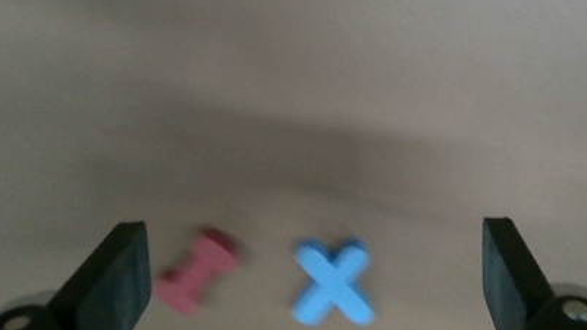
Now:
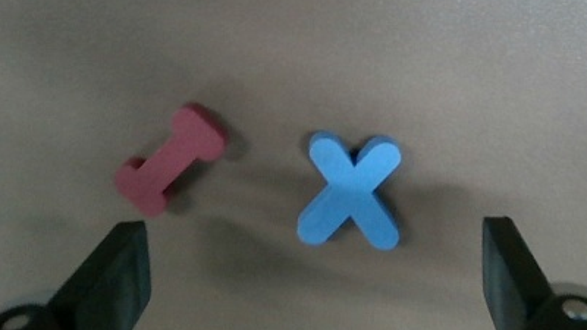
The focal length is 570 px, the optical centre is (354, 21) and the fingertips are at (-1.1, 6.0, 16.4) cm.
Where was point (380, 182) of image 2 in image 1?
[355, 278]
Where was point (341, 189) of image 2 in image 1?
[325, 284]
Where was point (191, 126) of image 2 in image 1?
[208, 250]
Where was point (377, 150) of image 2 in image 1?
[351, 256]
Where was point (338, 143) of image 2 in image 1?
[320, 251]
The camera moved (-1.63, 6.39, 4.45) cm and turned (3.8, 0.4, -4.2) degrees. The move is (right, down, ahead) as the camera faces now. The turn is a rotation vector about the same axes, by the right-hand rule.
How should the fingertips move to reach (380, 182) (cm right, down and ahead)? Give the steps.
In image 1: (355, 278)
Lens distortion: small
With the camera's turn undone = (355, 278) rotated by (-3.8, -0.4, 4.2) degrees = (330, 324)
Disparity in y = 324 - 182 = 142 px
Pixels from centre = 324 - 21 = 303 px
Depth = (focal length * move down - pixels from centre * move ahead) / disparity = (570 * 6.39 - 303 * 4.45) / 142 = (3642.3 - 1348.35) / 142 = 2293.95 / 142 = 16.2 cm
Right of the camera = (x - centre x) * depth / focal length = (380 - 354) * 16.2 / 570 = 0.7 cm
Down from the camera = (y - centre y) * depth / focal length = (182 - 21) * 16.2 / 570 = 4.6 cm
From the fingertips = (right, down, depth) - fingertips = (0.7, 4.6, 16.2) - (-1.1, 6.0, 16.4) = (1.8, -1.4, -0.2) cm
Would closing now pinch that exact spot? maybe
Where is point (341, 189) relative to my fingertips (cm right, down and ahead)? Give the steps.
In image 1: (325, 284)
Lens distortion: small
With the camera's turn undone = (325, 284) rotated by (-3.8, -0.4, 4.2) degrees = (299, 328)
Disparity in y = 328 - 189 = 139 px
Pixels from centre = 328 - 21 = 307 px
Depth = (focal length * move down - pixels from centre * move ahead) / disparity = (570 * 6.39 - 307 * 4.45) / 139 = (3642.3 - 1366.15) / 139 = 2276.15 / 139 = 16.4 cm
Right of the camera = (x - centre x) * depth / focal length = (341 - 354) * 16.4 / 570 = -0.4 cm
Down from the camera = (y - centre y) * depth / focal length = (189 - 21) * 16.4 / 570 = 4.8 cm
From the fingertips = (right, down, depth) - fingertips = (-0.4, 4.8, 16.4) - (-1.1, 6.0, 16.4) = (0.7, -1.2, 0.0) cm
Would closing now pinch that exact spot? maybe
